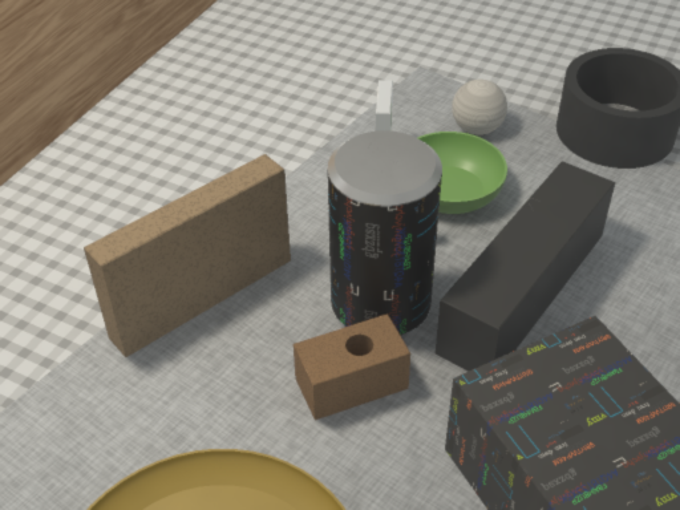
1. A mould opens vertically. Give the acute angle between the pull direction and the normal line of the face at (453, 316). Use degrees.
90°
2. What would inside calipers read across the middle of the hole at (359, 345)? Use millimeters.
17mm
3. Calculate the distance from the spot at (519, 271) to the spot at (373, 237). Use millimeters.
100mm
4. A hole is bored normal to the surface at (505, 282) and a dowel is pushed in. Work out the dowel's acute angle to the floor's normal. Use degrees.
0°
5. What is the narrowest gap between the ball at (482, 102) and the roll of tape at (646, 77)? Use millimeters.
42mm
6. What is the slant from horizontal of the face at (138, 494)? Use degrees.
30°
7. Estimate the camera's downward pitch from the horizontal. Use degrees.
45°
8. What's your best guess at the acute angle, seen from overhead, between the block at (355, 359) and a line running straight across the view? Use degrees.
22°
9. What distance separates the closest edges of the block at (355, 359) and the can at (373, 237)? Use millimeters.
6mm
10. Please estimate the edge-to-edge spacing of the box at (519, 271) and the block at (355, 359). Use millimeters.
27mm
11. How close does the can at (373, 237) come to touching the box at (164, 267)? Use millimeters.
40mm
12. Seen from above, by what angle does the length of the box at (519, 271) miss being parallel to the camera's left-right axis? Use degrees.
54°
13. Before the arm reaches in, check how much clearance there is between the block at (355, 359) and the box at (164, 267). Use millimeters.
82mm
